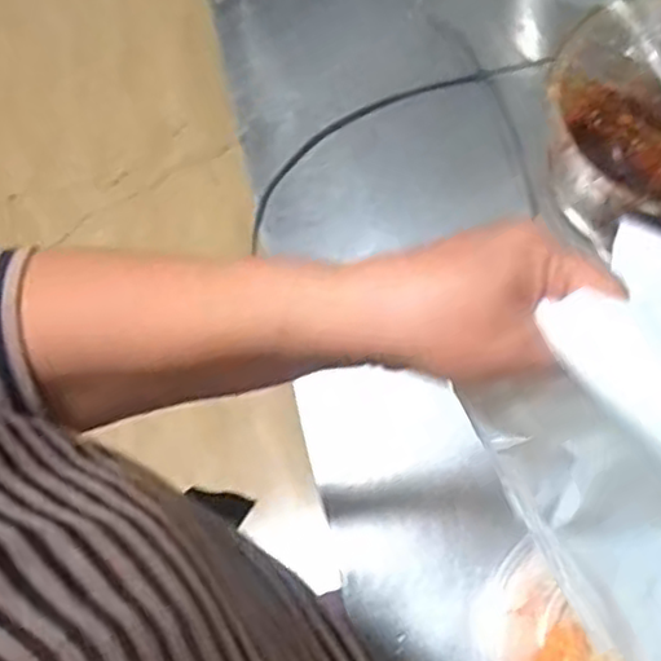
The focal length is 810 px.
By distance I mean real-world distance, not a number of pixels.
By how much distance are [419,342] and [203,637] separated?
126 millimetres

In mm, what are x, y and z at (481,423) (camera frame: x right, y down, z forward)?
(66, 40, 342)

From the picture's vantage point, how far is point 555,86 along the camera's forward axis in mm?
555

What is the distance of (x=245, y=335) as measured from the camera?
324mm

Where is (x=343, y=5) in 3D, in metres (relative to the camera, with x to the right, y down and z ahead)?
(0.018, -0.288, 0.752)

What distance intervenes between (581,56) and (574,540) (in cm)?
34.2

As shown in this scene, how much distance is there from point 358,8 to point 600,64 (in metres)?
0.267

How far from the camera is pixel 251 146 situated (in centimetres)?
69.9

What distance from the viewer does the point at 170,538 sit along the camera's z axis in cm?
29.7

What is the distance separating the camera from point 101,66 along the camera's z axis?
206.3 cm

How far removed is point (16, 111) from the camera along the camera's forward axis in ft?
6.860

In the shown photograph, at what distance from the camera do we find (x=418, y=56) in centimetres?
70.0

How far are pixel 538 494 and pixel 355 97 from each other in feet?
1.410

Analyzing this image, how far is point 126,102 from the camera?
6.595 feet

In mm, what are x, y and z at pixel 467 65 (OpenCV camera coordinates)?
(120, -222, 689)

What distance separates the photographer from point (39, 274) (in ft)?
1.173
